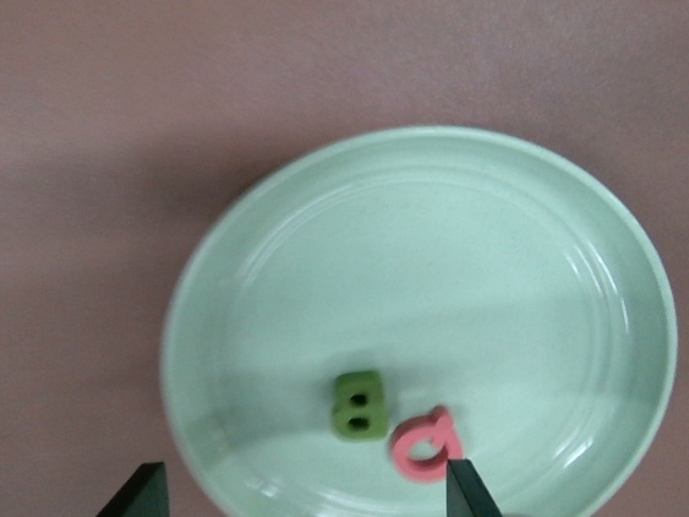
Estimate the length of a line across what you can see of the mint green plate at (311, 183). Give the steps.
Physical span ≈ 19.5 cm
Edges: (174, 436), (659, 265)
Span in pixels = √((659 − 174)² + (436 − 265)²) = 514 px
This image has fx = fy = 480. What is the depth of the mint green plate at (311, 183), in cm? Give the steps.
Depth = focal length × physical span ÷ span in pixels = 480 × 19.5 ÷ 514 = 18.2 cm
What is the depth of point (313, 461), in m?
0.222
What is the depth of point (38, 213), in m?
0.192
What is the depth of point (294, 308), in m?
0.199
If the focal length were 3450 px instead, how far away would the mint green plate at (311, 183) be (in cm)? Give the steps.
Depth = focal length × physical span ÷ span in pixels = 3450 × 19.5 ÷ 514 = 130.9 cm
